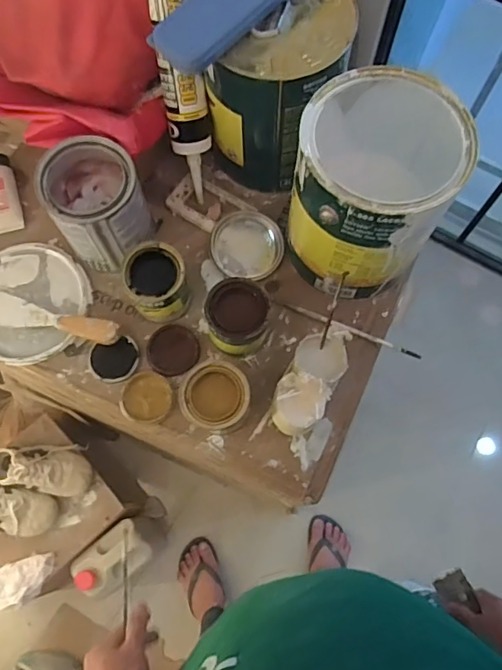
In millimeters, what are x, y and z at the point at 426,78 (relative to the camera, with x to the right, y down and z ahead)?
(166, -243, 494)

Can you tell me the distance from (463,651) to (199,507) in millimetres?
1208

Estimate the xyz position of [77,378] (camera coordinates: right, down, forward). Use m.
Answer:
(-0.209, 0.052, 0.624)

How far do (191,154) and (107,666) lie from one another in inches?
23.67

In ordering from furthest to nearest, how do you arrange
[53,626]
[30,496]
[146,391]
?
[53,626] > [30,496] > [146,391]

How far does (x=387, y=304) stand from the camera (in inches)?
25.34

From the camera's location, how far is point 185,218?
67.4 cm

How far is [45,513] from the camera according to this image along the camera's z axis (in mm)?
1165

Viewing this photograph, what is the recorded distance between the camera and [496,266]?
164.7 centimetres

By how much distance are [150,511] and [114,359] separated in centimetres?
90.8

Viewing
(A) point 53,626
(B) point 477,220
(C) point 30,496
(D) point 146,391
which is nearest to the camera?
(D) point 146,391

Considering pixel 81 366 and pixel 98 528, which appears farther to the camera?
pixel 98 528

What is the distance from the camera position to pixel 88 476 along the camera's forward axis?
3.932 feet

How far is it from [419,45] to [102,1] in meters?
1.253

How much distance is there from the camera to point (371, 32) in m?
1.067

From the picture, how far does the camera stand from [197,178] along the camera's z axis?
2.187ft

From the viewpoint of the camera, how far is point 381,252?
527 millimetres

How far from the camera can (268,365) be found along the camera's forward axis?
623mm

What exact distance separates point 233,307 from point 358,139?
23.9 centimetres

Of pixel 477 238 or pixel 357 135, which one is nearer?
pixel 357 135

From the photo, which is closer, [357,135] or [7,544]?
[357,135]

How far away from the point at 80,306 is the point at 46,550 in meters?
0.779

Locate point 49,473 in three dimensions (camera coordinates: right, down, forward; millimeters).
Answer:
(-451, 310, 1162)
